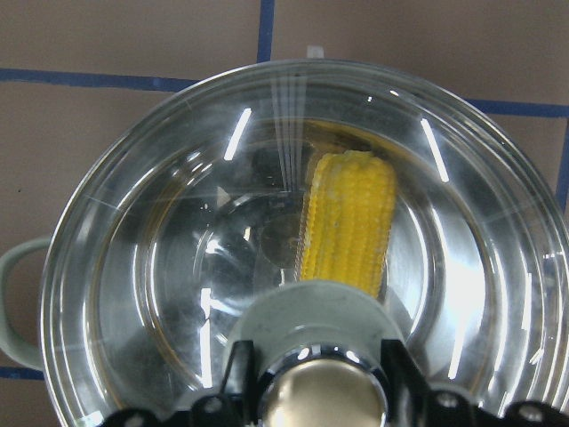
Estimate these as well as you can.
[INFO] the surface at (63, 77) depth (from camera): 30.6 cm
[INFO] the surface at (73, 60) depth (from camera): 30.5 cm
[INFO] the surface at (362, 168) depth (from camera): 22.7 cm
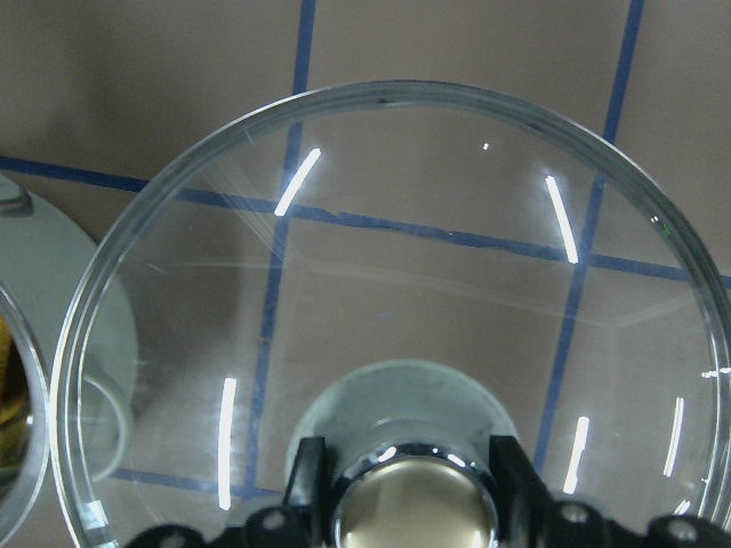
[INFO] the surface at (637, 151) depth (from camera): 39.9 cm
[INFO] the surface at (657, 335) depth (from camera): 39.1 cm
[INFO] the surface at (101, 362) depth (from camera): 19.0 cm
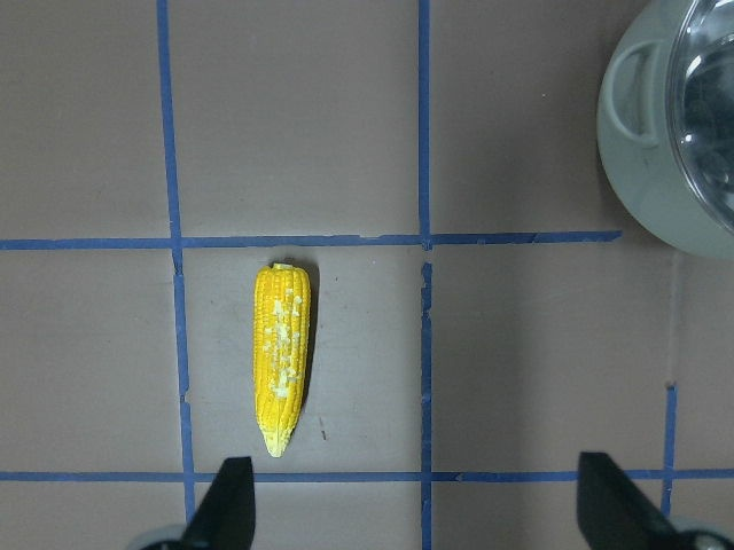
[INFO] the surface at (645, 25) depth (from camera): 38.6 cm
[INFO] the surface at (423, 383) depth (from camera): 52.5 cm
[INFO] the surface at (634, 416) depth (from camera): 52.4 cm
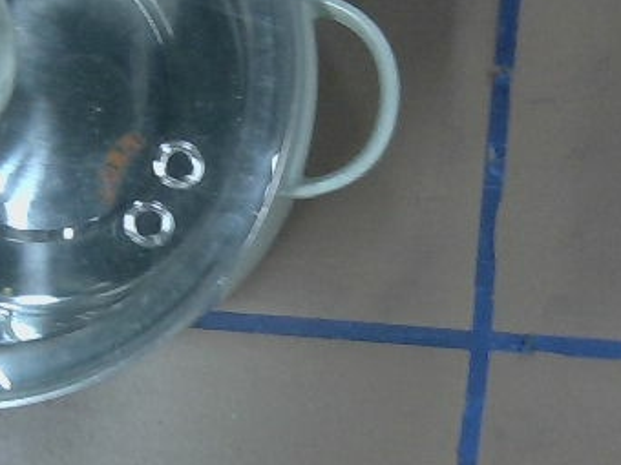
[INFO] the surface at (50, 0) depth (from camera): 38.1 cm
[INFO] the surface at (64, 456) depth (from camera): 43.6 cm
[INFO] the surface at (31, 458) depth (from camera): 43.6 cm
